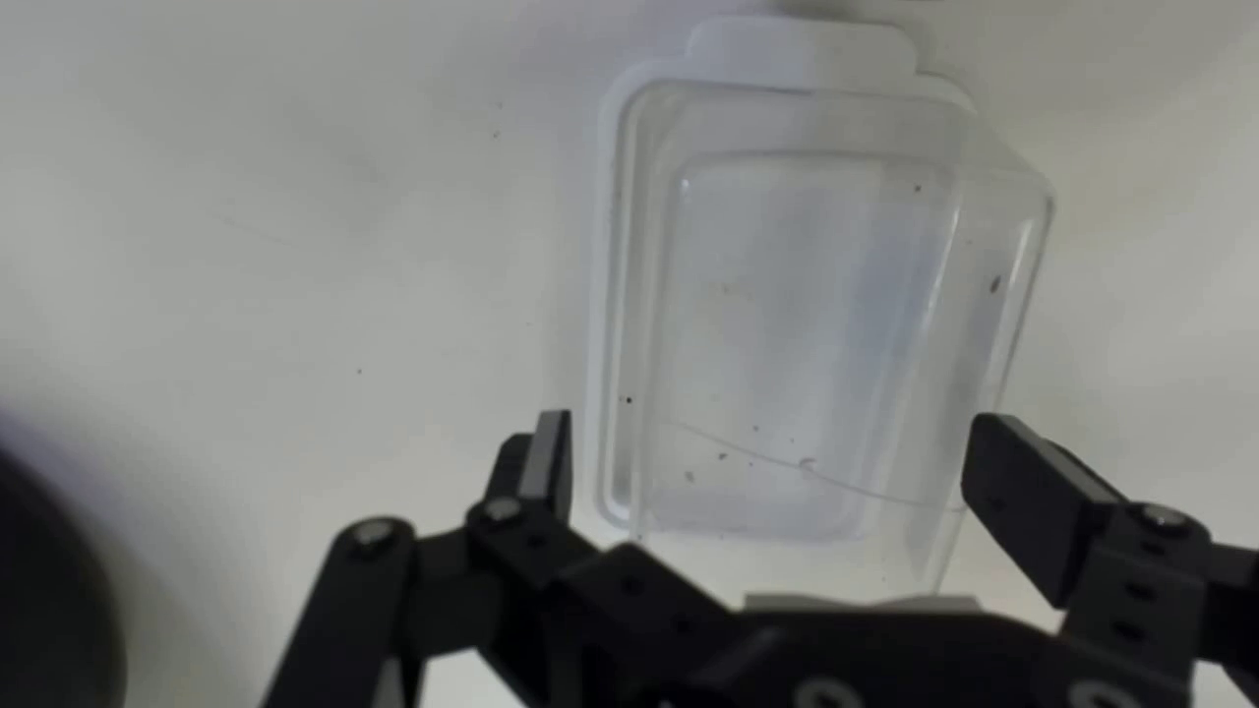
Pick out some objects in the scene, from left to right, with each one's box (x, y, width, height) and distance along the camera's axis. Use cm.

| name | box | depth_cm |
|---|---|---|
| black round object | [0, 451, 125, 257] | 26.4 |
| clear plastic container | [590, 77, 461, 525] | 23.1 |

